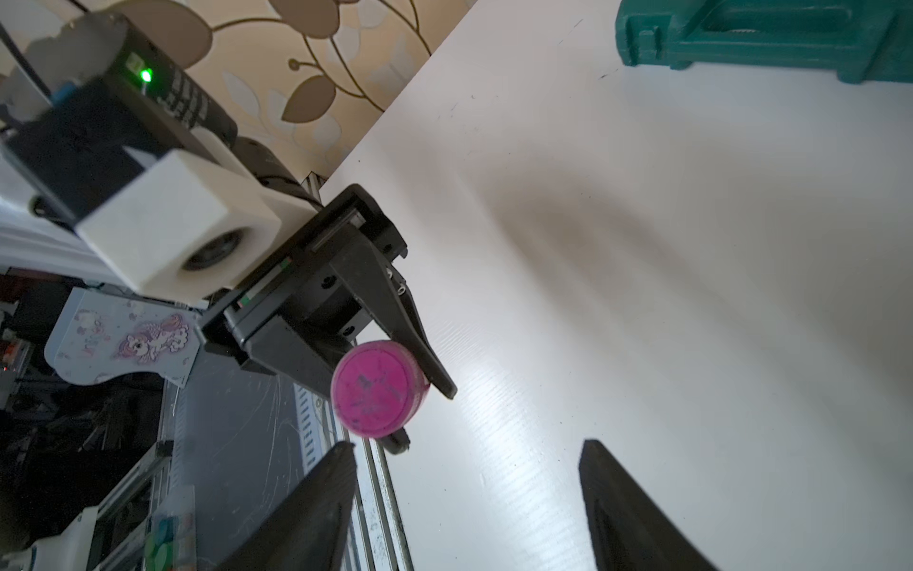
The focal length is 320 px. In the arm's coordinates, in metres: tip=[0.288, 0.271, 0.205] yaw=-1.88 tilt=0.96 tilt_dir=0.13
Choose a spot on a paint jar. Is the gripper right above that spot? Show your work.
Paint jar: at (378, 389)
Spot straight below the gripper: (591, 435)
Error right in the picture: about -0.051 m
Error up in the picture: about 0.022 m
Picture right, in the arm's axes = (cos(yaw), sin(yaw)) = (cos(-1.88), sin(-1.88)) = (-0.304, -0.953)
Picture up, in the arm's axes = (-sin(yaw), cos(yaw)) = (0.953, -0.304)
Move = error right * picture right + error up * picture up = -0.051 * (-0.304, -0.953) + 0.022 * (0.953, -0.304) = (0.036, 0.042) m
New position = tip + move = (0.288, 0.271) + (0.036, 0.042) = (0.324, 0.313) m
Length of the move = sqrt(0.036^2 + 0.042^2) = 0.055 m
Lined up (within 0.02 m)? 0.055 >= 0.02, so no
